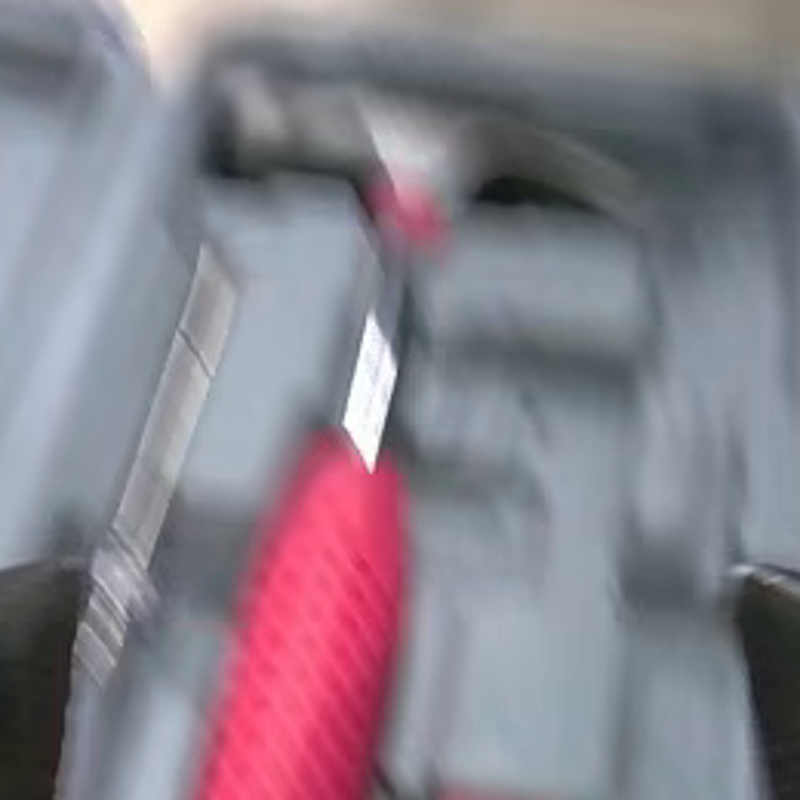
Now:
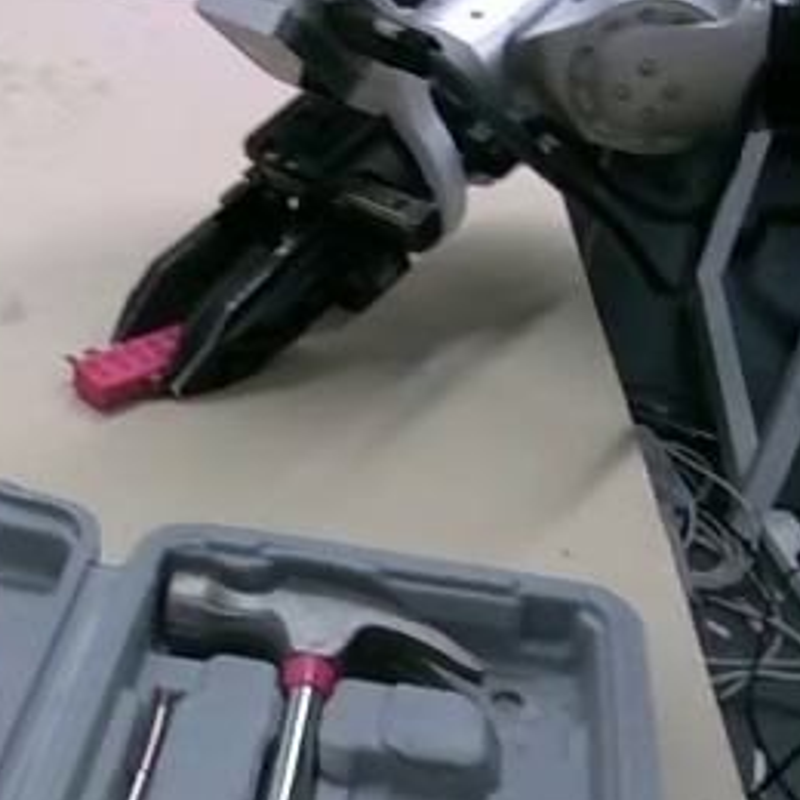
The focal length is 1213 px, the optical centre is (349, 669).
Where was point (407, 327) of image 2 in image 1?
out of view
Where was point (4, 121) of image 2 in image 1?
out of view
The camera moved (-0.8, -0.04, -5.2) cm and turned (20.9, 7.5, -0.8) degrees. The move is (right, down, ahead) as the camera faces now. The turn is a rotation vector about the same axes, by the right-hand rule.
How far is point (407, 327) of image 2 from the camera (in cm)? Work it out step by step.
Match in image 1: out of view, so can't triangulate
Depth ≈ 42.2 cm
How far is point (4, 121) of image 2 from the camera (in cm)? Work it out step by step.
Match in image 1: out of view, so can't triangulate
Depth ≈ 51.2 cm
